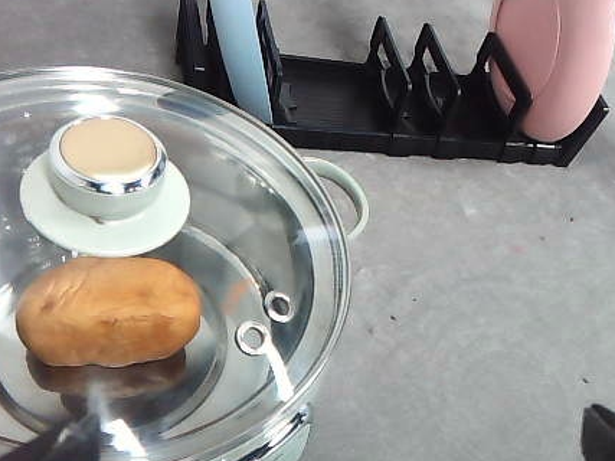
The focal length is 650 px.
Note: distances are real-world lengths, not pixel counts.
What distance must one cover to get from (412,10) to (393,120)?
27.3 cm

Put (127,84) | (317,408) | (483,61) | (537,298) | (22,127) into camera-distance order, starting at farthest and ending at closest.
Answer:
1. (483,61)
2. (537,298)
3. (317,408)
4. (127,84)
5. (22,127)

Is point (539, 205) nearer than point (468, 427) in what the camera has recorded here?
No

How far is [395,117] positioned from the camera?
0.629 metres

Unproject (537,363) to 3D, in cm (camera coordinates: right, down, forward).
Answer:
(18.7, 10.8, 51.7)

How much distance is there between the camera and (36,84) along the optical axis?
38.1cm

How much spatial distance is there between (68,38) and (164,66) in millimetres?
89

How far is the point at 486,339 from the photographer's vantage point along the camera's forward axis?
0.520m

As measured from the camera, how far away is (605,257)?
2.040 feet

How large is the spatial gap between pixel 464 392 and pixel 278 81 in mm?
321

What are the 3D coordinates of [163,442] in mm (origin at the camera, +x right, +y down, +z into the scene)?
(-61, 90, 278)

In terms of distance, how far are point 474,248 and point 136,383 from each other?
1.075ft

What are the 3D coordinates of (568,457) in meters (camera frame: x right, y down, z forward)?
(0.192, 0.167, 0.464)

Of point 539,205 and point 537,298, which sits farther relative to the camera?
point 539,205

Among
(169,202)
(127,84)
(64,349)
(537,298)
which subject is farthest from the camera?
(537,298)

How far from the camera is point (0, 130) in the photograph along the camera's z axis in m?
0.372

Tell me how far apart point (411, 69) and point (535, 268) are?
25.1cm

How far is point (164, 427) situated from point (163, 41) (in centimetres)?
42.1

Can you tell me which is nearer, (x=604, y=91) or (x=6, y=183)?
(x=6, y=183)

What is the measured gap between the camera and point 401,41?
2.584 ft

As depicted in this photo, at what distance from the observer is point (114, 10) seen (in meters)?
0.684

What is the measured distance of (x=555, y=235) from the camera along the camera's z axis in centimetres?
62.5

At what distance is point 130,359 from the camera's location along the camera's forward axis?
36.9 cm
